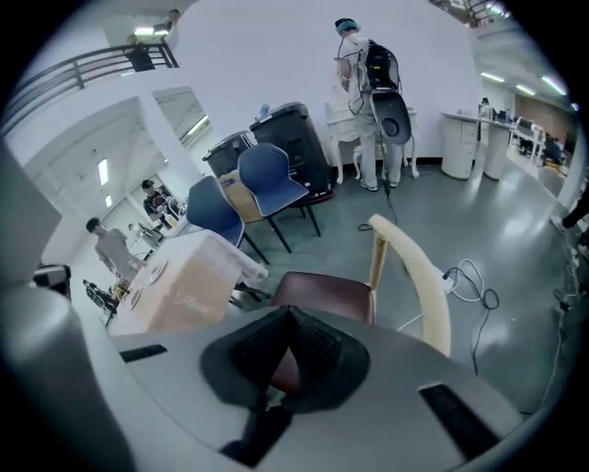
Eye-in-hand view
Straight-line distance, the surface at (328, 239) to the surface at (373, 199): 0.67 m.
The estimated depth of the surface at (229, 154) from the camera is 1.45 m.
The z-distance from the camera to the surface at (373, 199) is 1.27 m.
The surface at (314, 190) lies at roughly 1.48 m from the camera.
